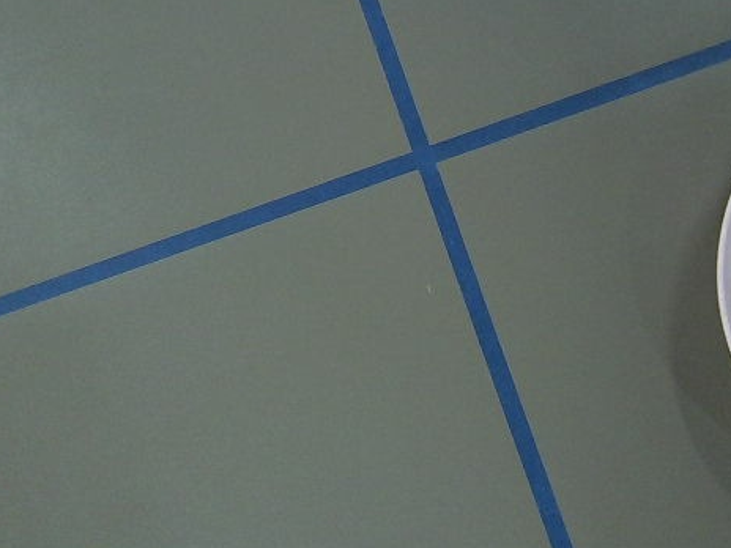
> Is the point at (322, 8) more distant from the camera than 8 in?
Yes.
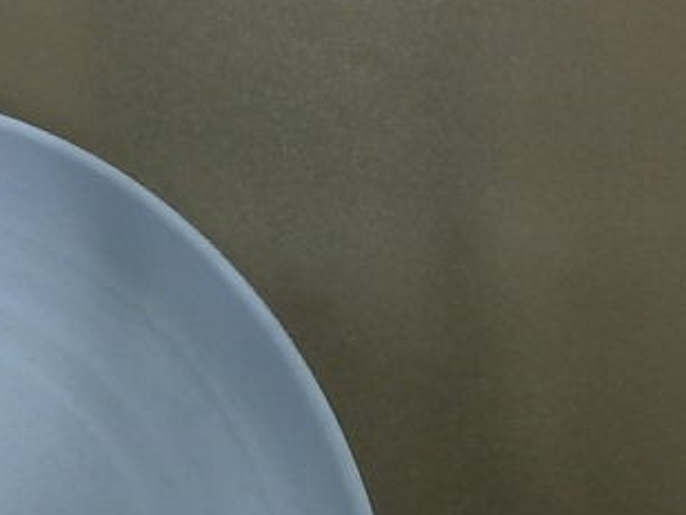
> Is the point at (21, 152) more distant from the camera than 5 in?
Yes.
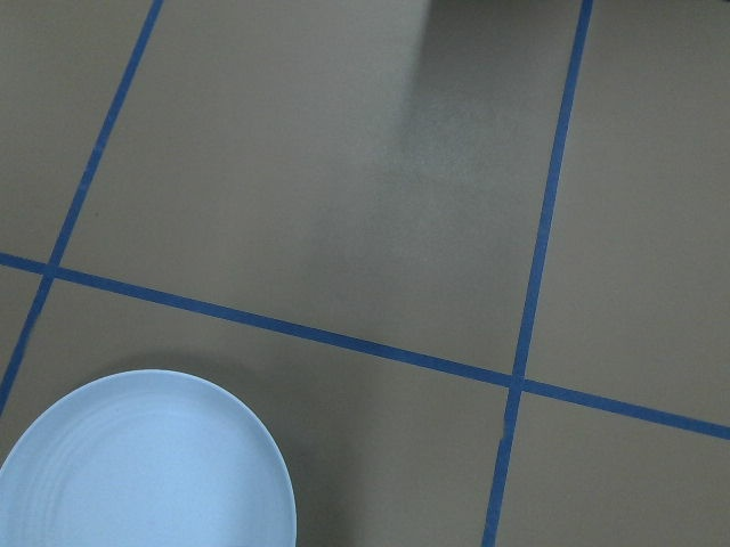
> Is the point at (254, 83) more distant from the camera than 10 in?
Yes.
